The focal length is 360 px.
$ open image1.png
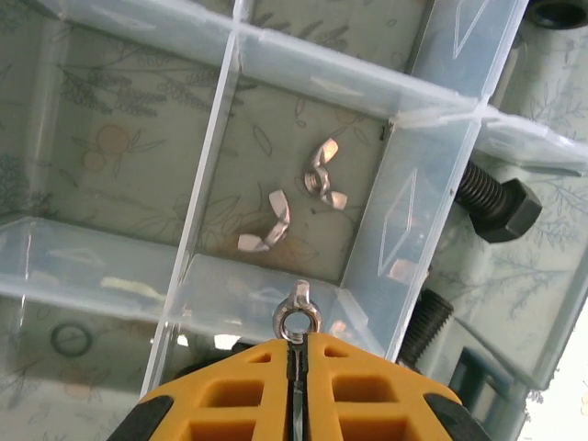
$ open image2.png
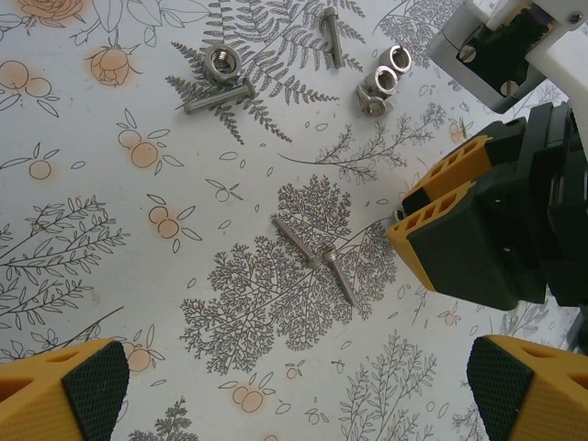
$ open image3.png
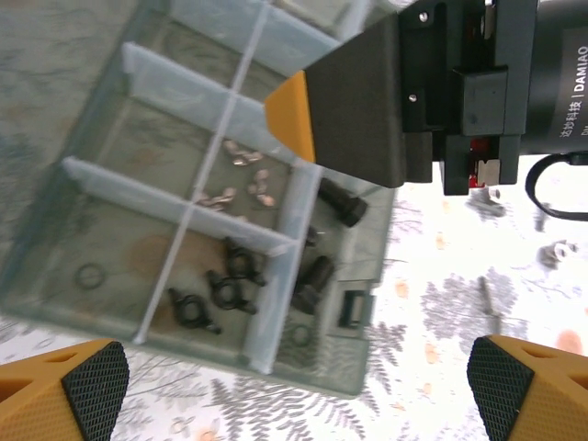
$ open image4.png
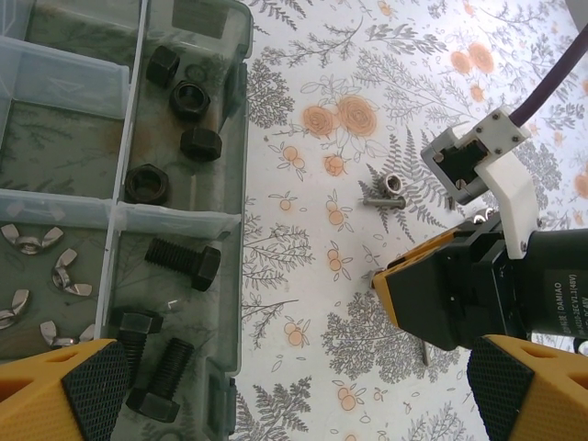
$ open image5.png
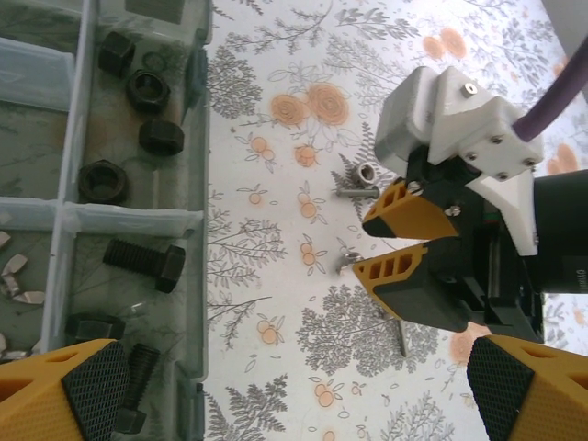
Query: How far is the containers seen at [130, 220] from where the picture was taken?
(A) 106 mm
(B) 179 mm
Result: B
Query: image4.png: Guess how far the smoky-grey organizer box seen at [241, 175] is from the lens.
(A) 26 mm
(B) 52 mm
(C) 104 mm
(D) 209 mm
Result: D
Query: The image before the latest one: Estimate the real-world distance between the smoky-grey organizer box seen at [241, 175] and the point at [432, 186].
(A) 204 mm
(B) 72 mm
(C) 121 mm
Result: A
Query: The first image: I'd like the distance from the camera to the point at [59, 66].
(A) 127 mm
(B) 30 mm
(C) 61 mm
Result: A
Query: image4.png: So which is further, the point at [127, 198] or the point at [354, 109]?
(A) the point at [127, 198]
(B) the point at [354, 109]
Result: B
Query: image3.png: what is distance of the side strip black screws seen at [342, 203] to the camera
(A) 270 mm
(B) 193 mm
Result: A
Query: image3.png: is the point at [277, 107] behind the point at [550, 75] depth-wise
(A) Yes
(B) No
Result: A
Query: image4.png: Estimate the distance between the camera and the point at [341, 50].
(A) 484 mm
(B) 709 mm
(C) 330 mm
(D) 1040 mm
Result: C
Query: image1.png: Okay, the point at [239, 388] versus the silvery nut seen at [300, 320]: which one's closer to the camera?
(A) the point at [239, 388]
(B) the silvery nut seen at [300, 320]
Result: A
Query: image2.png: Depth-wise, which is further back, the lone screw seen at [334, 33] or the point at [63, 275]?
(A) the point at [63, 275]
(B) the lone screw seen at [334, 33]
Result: B
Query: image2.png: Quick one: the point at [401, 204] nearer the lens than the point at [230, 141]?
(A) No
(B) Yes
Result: A
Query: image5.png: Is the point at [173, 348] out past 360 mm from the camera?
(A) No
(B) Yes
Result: A
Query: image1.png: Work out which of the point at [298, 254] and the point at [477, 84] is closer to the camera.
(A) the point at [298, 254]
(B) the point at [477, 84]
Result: B
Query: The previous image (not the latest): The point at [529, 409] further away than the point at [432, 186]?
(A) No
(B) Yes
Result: A
